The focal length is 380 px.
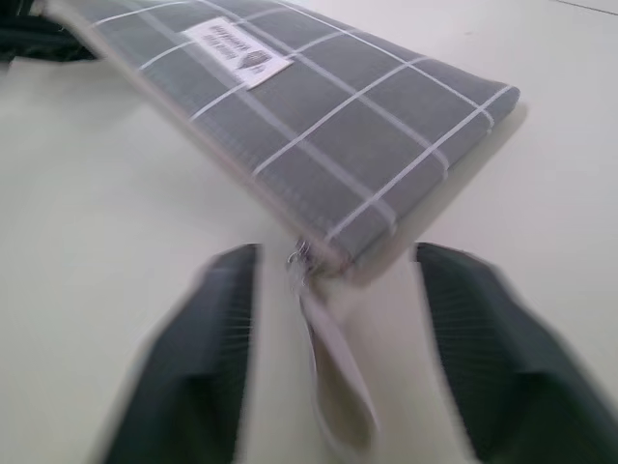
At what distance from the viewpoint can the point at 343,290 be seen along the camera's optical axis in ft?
0.425

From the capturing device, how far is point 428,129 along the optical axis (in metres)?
0.158

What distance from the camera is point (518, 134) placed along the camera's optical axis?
16.9 cm

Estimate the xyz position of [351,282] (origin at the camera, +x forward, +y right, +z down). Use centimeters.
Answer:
(13.2, 1.6, 1.8)

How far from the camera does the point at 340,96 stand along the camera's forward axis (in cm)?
16.9

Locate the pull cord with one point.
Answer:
[332, 391]

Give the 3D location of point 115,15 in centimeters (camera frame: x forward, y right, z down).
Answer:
(19.2, -9.6, -11.0)

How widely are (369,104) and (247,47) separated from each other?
69 millimetres

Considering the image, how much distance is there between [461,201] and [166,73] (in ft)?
0.458

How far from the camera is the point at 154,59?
0.176m

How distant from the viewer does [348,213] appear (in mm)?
133

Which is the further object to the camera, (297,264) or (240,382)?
(297,264)

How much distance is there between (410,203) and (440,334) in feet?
0.212

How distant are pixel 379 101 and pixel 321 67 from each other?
35 mm

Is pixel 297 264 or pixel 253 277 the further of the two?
pixel 297 264

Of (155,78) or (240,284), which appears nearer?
(240,284)

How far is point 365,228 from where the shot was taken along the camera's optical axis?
5.12 inches

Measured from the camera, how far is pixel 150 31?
189mm
